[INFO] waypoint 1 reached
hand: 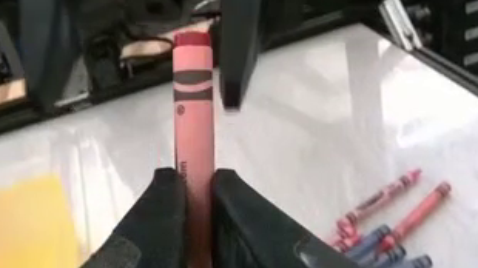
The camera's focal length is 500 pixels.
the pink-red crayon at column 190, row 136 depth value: 10.2 centimetres
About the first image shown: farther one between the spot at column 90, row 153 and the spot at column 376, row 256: the spot at column 90, row 153
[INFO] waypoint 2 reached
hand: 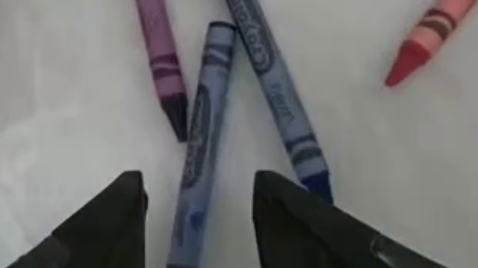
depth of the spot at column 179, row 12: 13.9 centimetres
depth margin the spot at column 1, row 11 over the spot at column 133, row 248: 5.3 centimetres
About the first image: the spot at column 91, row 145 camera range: 60.1 centimetres
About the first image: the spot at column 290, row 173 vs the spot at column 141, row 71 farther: the spot at column 141, row 71
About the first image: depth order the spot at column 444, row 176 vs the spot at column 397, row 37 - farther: the spot at column 397, row 37
